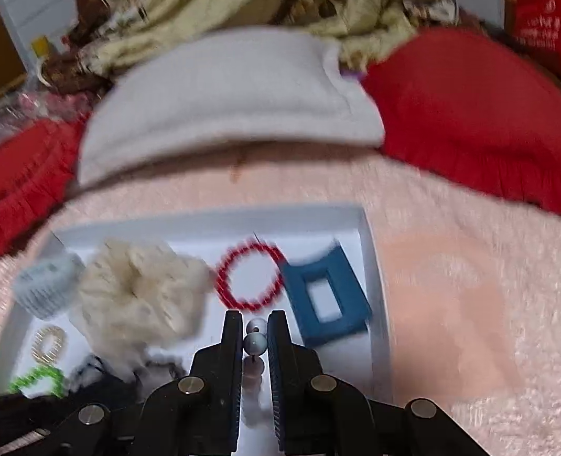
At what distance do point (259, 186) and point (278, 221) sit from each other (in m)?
0.08

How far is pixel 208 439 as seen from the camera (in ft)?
0.20

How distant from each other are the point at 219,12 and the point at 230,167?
1.620 ft

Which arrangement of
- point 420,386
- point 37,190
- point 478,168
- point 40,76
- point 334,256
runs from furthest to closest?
point 40,76, point 37,190, point 478,168, point 334,256, point 420,386

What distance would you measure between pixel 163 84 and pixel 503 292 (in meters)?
0.42

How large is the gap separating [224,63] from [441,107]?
254 millimetres

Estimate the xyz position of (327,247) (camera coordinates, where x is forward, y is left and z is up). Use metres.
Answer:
(0.274, -0.041, -0.017)

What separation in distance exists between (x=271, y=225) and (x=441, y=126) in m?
0.22

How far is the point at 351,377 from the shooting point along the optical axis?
197mm

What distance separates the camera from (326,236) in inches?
11.07

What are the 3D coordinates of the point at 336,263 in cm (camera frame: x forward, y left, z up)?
(22.7, -4.0, -2.5)

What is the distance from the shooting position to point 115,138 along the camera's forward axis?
350 millimetres

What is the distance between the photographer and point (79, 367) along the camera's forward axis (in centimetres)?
21.9

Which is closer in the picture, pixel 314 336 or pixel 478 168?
pixel 314 336

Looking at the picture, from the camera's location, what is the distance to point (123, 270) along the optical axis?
0.24 m

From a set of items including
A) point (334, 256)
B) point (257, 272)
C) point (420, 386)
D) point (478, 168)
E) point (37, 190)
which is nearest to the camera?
point (420, 386)

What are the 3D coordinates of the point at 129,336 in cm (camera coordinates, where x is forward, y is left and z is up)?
(20.8, 10.9, -7.9)

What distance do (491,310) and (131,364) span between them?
0.28 meters

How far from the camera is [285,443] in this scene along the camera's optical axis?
0.203 ft

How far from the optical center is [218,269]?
265 mm

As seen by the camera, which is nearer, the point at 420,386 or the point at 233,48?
the point at 420,386

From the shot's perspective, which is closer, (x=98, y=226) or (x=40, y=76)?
(x=98, y=226)

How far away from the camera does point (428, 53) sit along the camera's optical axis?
358mm
